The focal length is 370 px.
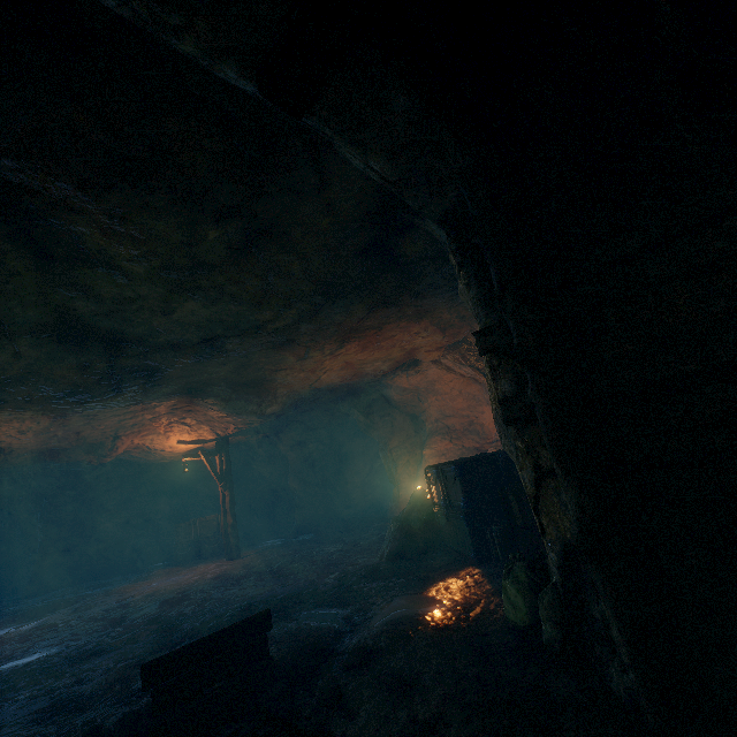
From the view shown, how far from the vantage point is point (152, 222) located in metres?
3.82

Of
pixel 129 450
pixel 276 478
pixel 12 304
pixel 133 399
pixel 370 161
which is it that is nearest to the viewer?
pixel 370 161

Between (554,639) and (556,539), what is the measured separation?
0.91 m

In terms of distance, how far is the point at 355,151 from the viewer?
3.32 metres

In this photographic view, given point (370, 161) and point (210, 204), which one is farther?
point (210, 204)

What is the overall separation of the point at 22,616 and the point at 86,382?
1023 cm

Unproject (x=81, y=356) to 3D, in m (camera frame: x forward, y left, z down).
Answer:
(6.10, 4.75, -0.20)

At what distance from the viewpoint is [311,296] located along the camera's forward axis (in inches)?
238

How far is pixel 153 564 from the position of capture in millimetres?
17953

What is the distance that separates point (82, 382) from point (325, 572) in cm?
657

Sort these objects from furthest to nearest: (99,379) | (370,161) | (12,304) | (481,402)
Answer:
(481,402) > (99,379) > (12,304) > (370,161)

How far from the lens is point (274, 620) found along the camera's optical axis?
610 cm

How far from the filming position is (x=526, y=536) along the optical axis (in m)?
5.34

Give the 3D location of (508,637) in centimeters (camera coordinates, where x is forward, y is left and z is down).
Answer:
(384, -146, 280)

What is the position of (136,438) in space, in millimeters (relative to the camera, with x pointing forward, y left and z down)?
(13492, 8496, 2551)

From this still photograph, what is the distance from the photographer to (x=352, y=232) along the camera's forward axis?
16.3 ft

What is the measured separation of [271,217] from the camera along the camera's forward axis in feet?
14.1

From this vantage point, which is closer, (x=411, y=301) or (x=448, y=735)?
(x=448, y=735)

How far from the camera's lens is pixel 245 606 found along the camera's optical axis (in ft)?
22.8

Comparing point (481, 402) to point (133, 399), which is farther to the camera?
point (481, 402)

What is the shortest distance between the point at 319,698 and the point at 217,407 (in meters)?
8.66

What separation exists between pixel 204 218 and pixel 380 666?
5082 mm

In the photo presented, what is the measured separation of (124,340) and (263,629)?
4964 mm
